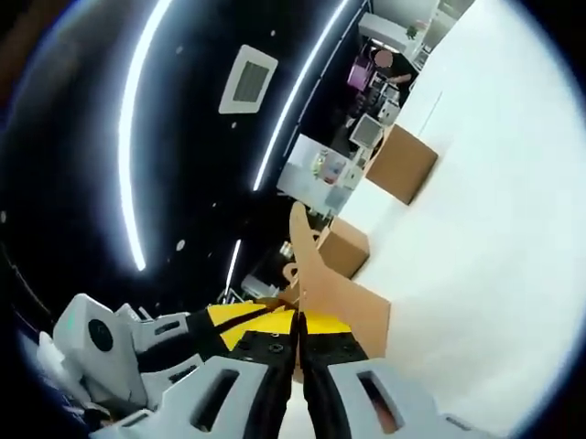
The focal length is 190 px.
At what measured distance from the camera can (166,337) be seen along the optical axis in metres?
0.104

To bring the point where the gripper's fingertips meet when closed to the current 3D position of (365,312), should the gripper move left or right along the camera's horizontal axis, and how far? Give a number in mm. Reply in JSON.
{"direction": "right", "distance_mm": 47}

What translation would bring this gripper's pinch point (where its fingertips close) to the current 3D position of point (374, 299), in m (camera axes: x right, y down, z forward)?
(0.062, 0.019, 0.033)

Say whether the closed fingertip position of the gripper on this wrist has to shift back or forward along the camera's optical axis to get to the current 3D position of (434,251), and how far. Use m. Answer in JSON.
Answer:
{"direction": "forward", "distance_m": 0.023}

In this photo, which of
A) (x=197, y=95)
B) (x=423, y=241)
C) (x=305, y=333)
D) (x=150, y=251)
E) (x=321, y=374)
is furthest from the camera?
(x=150, y=251)

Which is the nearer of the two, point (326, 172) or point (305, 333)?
point (305, 333)

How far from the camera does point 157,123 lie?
4.502 ft

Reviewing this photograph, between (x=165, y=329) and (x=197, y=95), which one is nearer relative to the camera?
(x=165, y=329)

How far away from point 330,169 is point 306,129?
171.0 centimetres

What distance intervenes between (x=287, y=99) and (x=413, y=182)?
3840 mm

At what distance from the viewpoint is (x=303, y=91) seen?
13.093 ft

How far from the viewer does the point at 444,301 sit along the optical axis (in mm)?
104

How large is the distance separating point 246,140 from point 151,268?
270.4cm

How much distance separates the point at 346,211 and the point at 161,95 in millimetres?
1915

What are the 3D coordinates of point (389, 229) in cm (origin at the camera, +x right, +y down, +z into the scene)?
(15.1, 1.4, 29.2)

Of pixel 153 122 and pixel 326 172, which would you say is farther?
pixel 326 172

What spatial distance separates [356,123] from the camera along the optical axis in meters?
2.392

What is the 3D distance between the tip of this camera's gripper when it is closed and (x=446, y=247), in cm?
12.6

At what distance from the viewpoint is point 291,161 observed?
4375 mm

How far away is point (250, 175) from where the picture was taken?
394.6 centimetres

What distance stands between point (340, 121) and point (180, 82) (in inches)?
162.42

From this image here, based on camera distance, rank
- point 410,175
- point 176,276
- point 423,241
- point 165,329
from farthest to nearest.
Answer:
1. point 176,276
2. point 410,175
3. point 423,241
4. point 165,329

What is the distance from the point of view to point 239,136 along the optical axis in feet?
9.230

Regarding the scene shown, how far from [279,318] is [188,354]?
8.7 centimetres

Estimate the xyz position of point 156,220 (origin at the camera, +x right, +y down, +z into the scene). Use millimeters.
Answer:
(-1932, 5, 2144)

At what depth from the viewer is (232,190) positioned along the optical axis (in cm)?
364.0

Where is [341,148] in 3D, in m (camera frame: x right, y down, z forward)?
(1.149, -1.851, 4.649)
